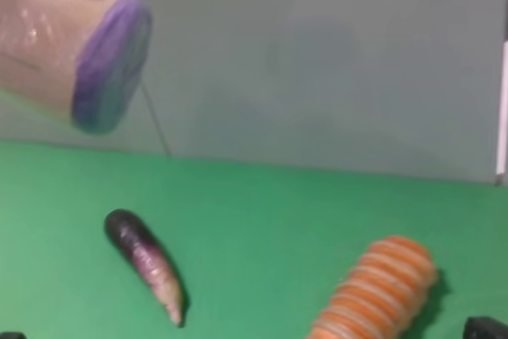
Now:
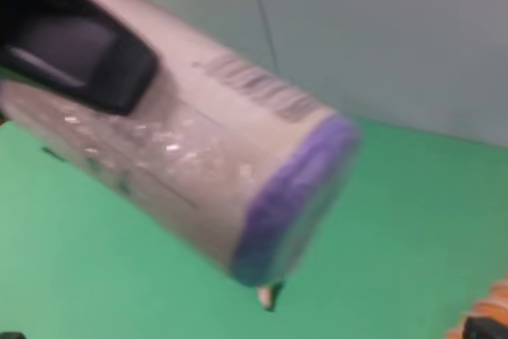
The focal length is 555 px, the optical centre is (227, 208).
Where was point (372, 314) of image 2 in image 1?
[264, 313]
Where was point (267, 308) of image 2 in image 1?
[178, 325]
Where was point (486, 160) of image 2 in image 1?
[334, 180]
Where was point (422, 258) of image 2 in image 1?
[297, 262]
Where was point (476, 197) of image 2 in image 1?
[331, 210]
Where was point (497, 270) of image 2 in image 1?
[353, 261]
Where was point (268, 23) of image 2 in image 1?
[144, 88]
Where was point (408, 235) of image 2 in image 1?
[284, 246]
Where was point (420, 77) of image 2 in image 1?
[274, 121]
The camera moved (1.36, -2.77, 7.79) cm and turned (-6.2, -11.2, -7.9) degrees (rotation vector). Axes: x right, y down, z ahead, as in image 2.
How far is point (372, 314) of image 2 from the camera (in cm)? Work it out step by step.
Match in image 1: (264, 313)
Lens distortion: small
Corrected for the turn = (264, 313) rotated by (6.2, 11.2, 7.9) degrees = (363, 266)
Shift in y = 266 - 314 = -48 px
Pixels from centre = 266 - 208 = 58 px
Depth = (focal length × move down - pixels from centre × move ahead) / shift = (555 × (-2.77) - 58 × 7.79) / (-48) = (-1537.35 - 451.82) / (-48) = -1989.17 / (-48) = 41.4 cm
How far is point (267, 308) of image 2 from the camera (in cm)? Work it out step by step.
Match in image 1: (178, 325)
Lens distortion: small
Corrected for the turn = (178, 325) rotated by (6.2, 11.2, 7.9) degrees = (275, 263)
Shift in y = 263 - 308 = -45 px
Pixels from centre = 263 - 208 = 55 px
Depth = (focal length × move down - pixels from centre × move ahead) / shift = (555 × (-2.77) - 55 × 7.79) / (-45) = (-1537.35 - 428.45) / (-45) = -1965.8 / (-45) = 43.7 cm
